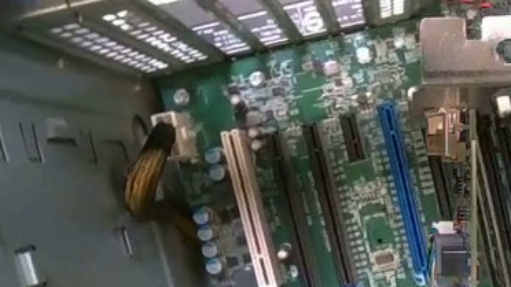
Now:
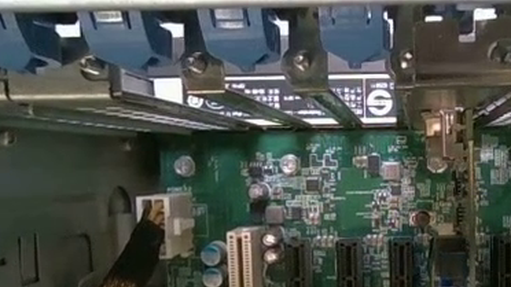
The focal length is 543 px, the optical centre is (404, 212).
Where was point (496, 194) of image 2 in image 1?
[412, 69]
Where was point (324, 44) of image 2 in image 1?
out of view
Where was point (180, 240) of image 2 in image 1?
[188, 144]
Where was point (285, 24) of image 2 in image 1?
out of view
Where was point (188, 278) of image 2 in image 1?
[200, 179]
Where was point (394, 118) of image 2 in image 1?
[325, 29]
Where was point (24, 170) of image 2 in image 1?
[75, 87]
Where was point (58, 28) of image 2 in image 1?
out of view
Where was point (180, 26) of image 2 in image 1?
out of view
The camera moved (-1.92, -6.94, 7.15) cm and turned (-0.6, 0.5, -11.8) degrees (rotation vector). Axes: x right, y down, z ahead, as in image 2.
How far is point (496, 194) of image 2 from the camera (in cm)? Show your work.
Match in image 1: (412, 69)
Lens distortion: small
Without the rotation = (412, 69) rotated by (0.6, -0.5, 11.8) degrees = (437, 67)
Disparity in y = 67 − 194 = -127 px
Pixels from centre = 67 − 212 = -145 px
Depth = (focal length × move down − pixels from centre × move ahead) / disparity = (543 × (-6.94) − (-145) × 7.15) / (-127) = (-3768.42 − (-1036.75)) / (-127) = -2731.67 / (-127) = 21.5 cm
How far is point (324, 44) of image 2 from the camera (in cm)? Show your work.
Match in image 1: out of view, so can't triangulate
Estimated depth ≈ 9.4 cm
